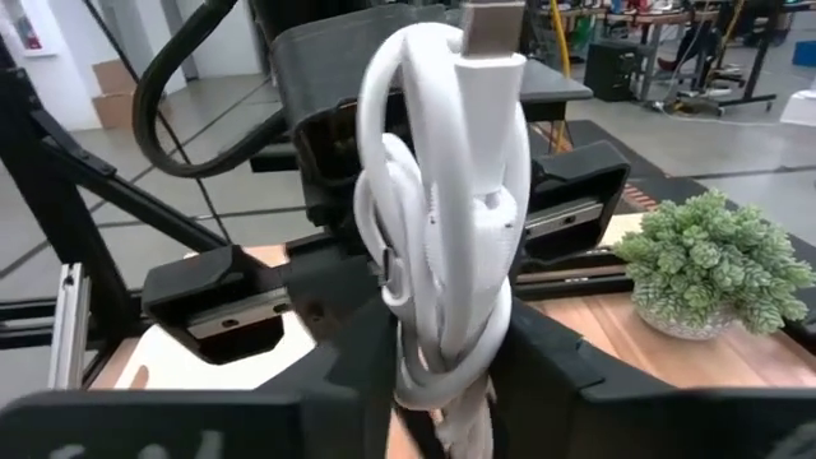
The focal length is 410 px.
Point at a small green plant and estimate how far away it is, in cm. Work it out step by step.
Location: (706, 254)
Edges: (697, 326), (729, 211)
Apparent size = sqrt((729 - 697)**2 + (326 - 211)**2) = 119 px
Physical size ~ 11.0 cm
Depth = focal length * physical size / apparent size = 410 * 11.0 / 119 = 37.9 cm
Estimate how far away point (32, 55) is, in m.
4.176
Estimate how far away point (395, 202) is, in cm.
8.4
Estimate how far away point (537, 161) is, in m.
0.150
